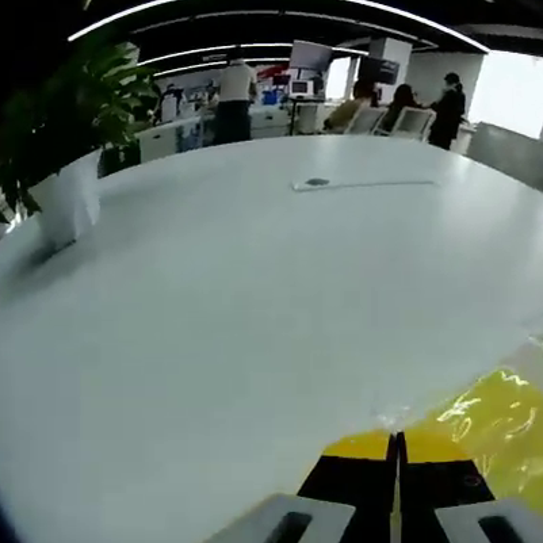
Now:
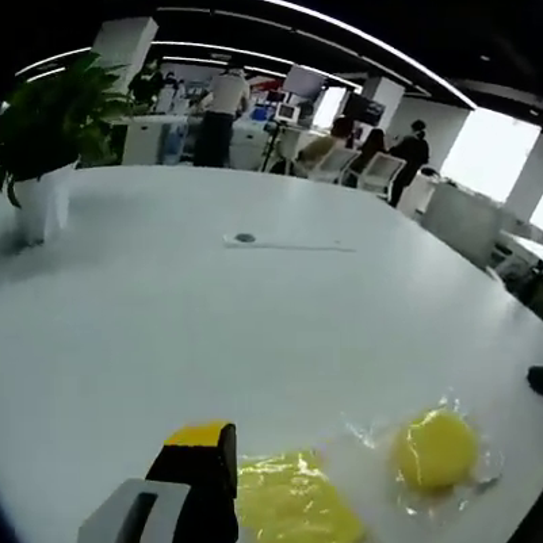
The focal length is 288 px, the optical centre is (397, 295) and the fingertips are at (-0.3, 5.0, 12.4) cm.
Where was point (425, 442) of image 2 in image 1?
out of view
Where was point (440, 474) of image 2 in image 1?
out of view
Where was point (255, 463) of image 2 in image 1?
[450, 406]
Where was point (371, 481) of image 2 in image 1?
out of view
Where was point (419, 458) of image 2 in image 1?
out of view
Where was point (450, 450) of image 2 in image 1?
out of view
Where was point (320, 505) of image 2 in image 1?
out of view
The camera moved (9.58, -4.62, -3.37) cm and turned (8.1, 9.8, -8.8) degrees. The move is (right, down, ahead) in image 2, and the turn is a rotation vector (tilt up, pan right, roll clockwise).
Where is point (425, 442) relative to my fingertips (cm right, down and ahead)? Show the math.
In image 1: out of view, so can't triangulate
Estimated depth ≈ 23.2 cm
Right of the camera ≈ 2.5 cm
Down from the camera ≈ 13.1 cm
Offset = (right, down, depth) − fingertips = (2.5, 13.1, 23.2) − (-0.3, 5.0, 12.4) = (2.8, 8.1, 10.8) cm
Is that point where the fingertips would close? no
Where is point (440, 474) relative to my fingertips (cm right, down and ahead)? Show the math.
In image 1: out of view, so can't triangulate
Estimated depth ≈ 21.2 cm
Right of the camera ≈ 3.7 cm
Down from the camera ≈ 15.5 cm
Offset = (right, down, depth) − fingertips = (3.7, 15.5, 21.2) − (-0.3, 5.0, 12.4) = (4.0, 10.5, 8.8) cm
Is that point where the fingertips would close? no
